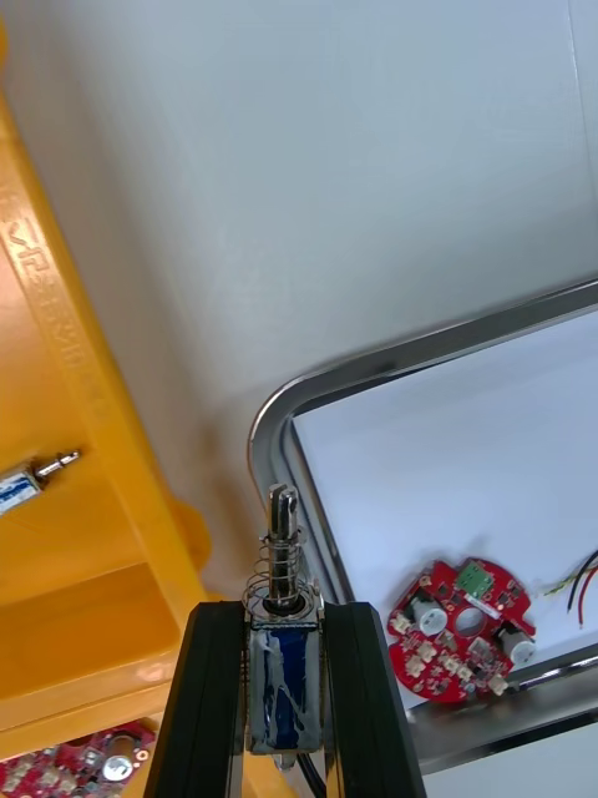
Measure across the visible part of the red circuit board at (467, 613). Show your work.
Actual size ≈ 9.1 cm
Endpoints: (422, 696), (495, 564)
Size in the image = sqrt((495 - 422)^2 + (696 - 564)^2) = 151 px
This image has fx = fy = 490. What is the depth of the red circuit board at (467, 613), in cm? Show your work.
Depth = focal length * actual size / size in the image = 490 * 9.1 / 151 = 29.5 cm
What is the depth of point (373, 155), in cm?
22.3
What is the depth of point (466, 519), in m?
0.27
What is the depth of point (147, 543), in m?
0.19
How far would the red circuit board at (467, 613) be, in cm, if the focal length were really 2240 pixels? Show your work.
Depth = focal length * actual size / size in the image = 2240 * 9.1 / 151 = 135.0 cm
